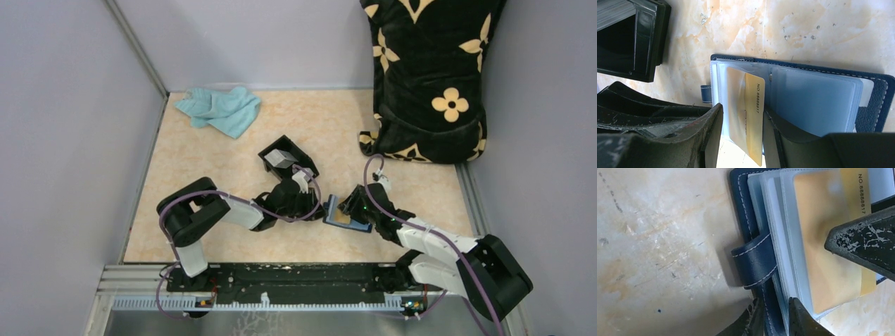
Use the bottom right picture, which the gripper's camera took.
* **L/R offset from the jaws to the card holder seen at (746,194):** Left 15 mm.
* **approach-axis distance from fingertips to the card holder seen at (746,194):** 37 mm.
